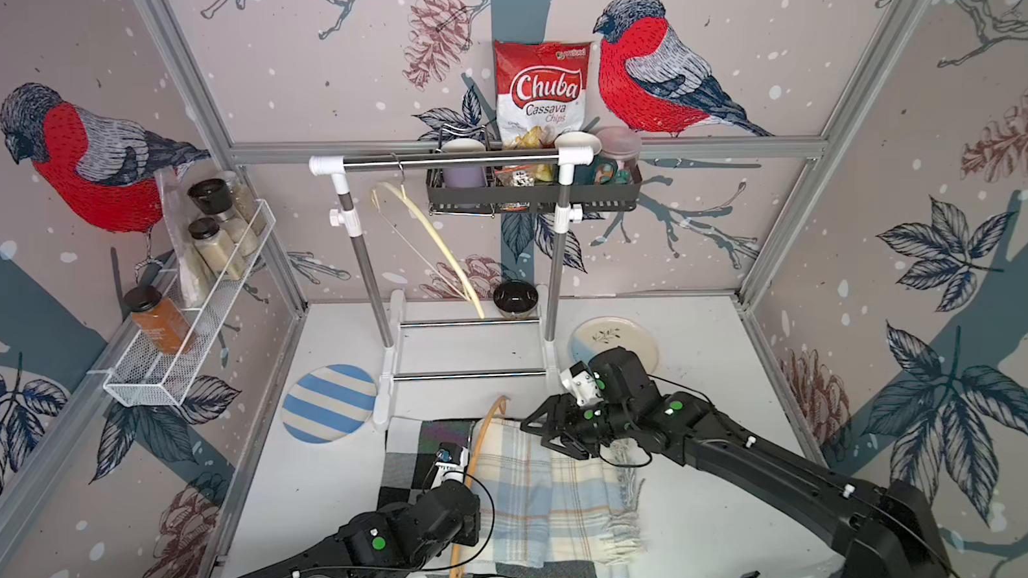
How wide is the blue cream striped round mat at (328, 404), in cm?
21.4
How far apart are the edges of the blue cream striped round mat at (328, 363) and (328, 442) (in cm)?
19.3
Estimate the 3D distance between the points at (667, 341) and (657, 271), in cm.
21.9
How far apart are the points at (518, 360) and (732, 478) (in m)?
0.616
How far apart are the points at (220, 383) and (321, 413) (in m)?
0.205
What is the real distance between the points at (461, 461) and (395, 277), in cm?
65.2
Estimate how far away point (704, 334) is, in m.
1.166
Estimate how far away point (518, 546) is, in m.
0.783
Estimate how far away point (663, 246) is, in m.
1.203
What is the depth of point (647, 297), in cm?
126.7
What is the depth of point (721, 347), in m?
1.140
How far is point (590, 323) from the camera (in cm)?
116.2
